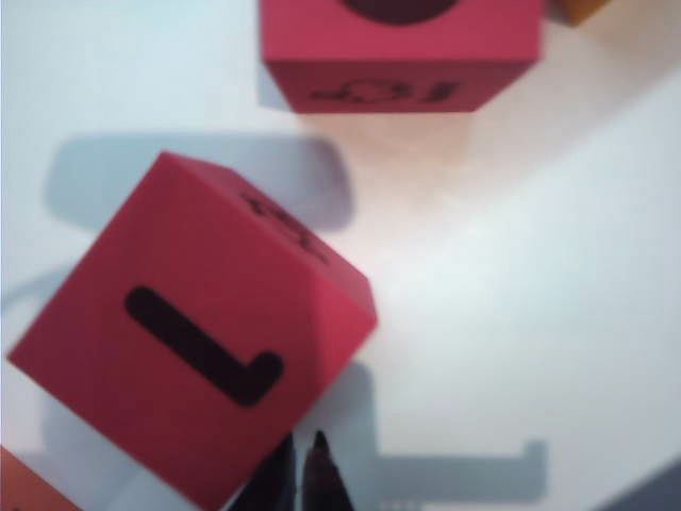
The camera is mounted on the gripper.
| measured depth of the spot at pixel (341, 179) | 139 mm. |
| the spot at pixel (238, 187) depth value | 111 mm. |
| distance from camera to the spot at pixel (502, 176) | 138 mm. |
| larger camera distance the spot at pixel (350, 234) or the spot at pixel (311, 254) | The spot at pixel (350, 234). |
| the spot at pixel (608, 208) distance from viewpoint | 138 mm. |
